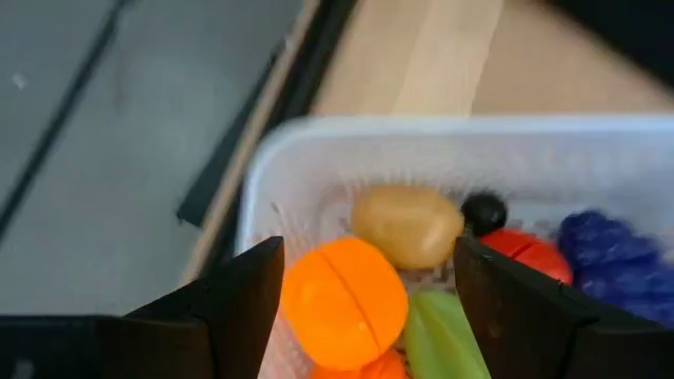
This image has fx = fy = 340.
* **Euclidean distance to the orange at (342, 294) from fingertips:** 0.8 in
